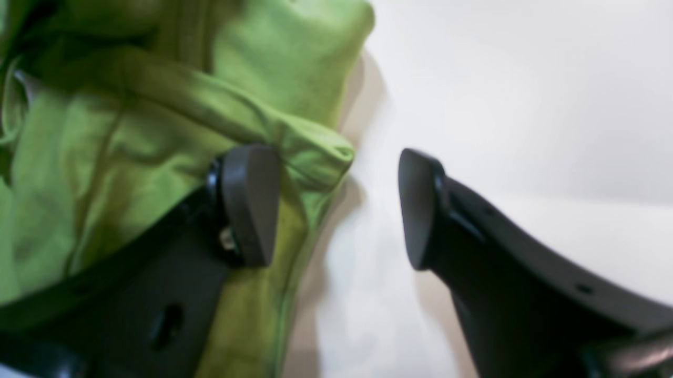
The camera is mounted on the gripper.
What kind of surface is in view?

It is a plain, smooth, whitish surface.

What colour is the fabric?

The fabric is green.

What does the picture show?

A crumpled green cloth lies at the left, with the two dark fingers of a gripper reaching in from the bottom, one of them over the cloth.

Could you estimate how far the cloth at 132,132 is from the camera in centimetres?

10.4

